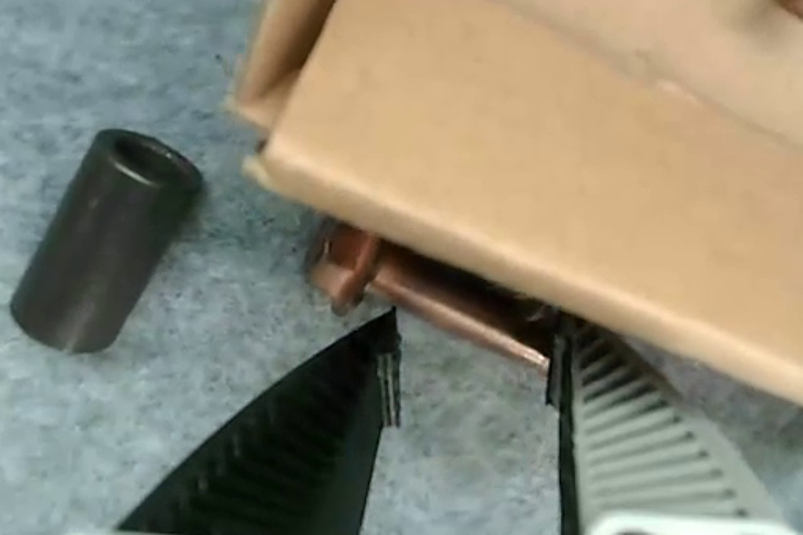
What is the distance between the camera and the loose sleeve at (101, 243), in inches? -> 4in
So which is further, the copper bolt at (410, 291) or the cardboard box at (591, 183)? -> The copper bolt
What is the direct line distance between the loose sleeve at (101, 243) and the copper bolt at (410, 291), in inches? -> 2in
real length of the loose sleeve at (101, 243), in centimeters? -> 4cm
